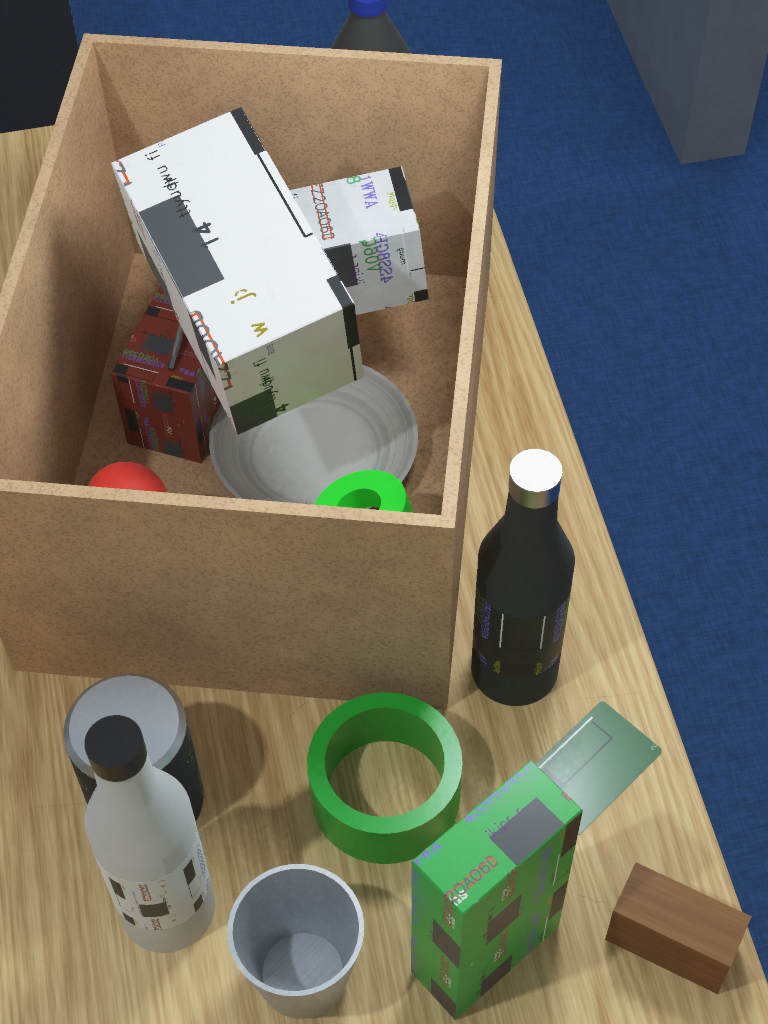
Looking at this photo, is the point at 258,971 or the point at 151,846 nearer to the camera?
the point at 151,846

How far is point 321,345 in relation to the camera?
1026 millimetres

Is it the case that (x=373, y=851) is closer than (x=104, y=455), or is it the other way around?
(x=373, y=851)

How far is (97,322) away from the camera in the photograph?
1.25 metres

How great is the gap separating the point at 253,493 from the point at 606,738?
309 mm

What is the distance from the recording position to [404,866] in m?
1.05

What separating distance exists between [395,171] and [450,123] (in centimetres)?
6.9

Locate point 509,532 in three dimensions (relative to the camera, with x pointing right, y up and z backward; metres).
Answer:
(0.075, -0.012, -0.976)

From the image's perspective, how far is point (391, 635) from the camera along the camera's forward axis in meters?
1.04

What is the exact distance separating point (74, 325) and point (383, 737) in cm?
37.3

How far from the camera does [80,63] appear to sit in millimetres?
1159

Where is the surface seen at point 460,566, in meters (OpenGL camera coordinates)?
(0.054, -0.038, -1.159)

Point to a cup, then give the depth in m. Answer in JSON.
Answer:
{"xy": [297, 937], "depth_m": 1.019}

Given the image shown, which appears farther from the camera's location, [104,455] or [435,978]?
[104,455]

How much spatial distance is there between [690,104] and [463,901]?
1.89 meters

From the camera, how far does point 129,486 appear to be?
1056mm

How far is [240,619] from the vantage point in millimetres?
1042

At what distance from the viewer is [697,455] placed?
7.455ft
